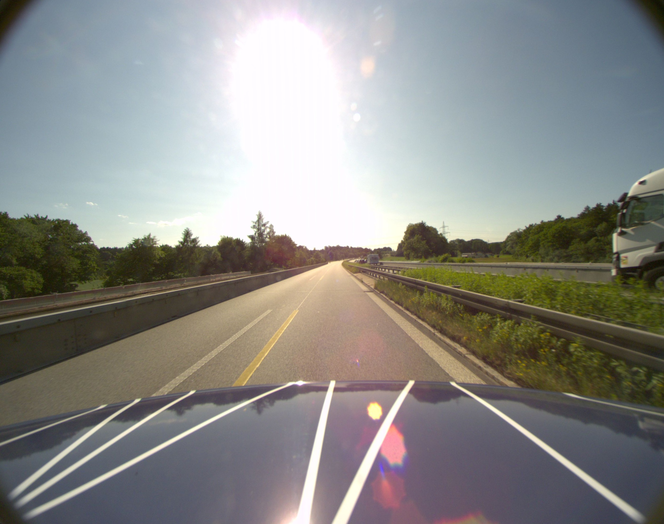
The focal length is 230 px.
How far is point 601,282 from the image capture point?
997cm

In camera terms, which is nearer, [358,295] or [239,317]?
[239,317]

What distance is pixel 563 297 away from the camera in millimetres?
3641

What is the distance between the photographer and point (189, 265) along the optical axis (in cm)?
4798

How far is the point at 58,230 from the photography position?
59.3m

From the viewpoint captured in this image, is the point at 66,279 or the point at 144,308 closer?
the point at 144,308

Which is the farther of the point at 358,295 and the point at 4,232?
the point at 4,232

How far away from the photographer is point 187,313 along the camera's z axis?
726cm

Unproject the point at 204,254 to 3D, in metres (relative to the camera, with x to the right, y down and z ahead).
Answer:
(-29.76, -2.23, 54.00)

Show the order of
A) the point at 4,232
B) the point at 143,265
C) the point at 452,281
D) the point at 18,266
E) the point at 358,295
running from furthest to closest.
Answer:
the point at 18,266
the point at 4,232
the point at 143,265
the point at 358,295
the point at 452,281

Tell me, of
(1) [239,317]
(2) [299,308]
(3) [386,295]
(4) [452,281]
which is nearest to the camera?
(4) [452,281]

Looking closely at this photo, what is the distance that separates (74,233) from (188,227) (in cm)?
3396

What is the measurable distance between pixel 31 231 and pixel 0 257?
667 cm

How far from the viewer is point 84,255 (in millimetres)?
64707

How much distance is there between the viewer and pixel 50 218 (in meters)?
62.4

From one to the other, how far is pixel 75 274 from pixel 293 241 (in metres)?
60.9

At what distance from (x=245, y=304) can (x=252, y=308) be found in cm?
93

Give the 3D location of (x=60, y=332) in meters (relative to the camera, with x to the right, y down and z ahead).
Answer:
(-4.57, 1.13, 3.90)

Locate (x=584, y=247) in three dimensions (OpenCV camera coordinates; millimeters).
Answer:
(75985, -5070, 70368)

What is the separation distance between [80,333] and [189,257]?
49.9 m

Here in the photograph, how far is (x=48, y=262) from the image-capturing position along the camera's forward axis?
53.3 metres

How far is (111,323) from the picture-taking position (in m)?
4.79

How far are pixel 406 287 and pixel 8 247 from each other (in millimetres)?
72625
